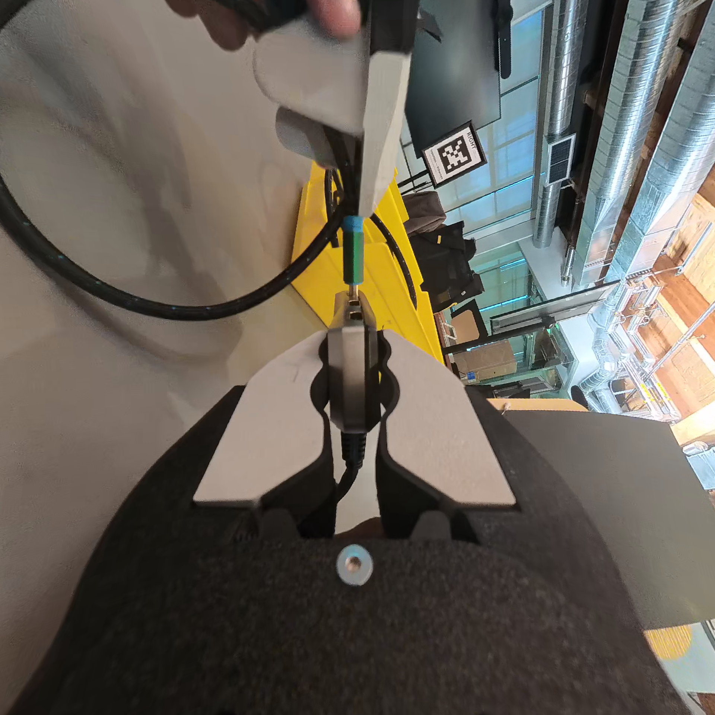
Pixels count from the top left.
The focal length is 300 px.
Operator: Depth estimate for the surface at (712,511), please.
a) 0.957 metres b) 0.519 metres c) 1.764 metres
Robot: b) 0.519 metres
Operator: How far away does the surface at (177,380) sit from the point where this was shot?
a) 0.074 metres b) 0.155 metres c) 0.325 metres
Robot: b) 0.155 metres
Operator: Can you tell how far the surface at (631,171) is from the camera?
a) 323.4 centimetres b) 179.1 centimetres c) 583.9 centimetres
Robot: a) 323.4 centimetres
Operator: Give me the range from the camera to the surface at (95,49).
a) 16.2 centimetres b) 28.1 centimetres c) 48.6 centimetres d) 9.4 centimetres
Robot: a) 16.2 centimetres
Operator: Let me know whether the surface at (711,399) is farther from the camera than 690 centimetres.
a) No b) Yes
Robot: a) No
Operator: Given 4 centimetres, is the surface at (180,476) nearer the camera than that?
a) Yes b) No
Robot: b) No
